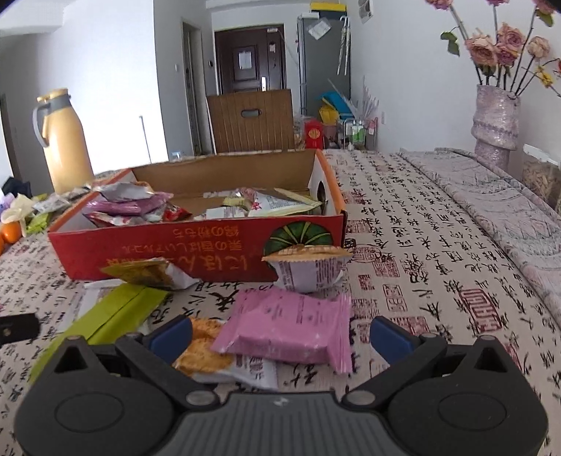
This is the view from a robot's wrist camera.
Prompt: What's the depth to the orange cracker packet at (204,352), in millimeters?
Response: 166 mm

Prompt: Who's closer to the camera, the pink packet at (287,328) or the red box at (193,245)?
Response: the pink packet

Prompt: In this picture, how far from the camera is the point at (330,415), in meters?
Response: 0.046 m

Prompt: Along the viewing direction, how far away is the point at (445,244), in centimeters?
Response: 29.1 cm

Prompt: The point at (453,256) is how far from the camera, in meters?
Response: 0.271 m

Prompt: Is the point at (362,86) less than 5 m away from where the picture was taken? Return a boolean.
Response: true

